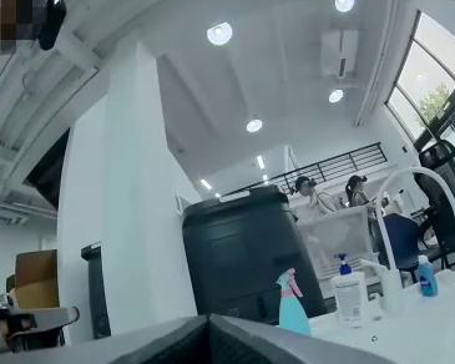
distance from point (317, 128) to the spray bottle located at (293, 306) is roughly 6.74 m
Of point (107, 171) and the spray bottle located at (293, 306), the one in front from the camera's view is the spray bottle located at (293, 306).
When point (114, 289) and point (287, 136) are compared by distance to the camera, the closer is point (114, 289).
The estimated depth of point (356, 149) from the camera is 5.66 m.
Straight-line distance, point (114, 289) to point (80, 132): 1.64 m.
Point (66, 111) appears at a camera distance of 1.39 m.
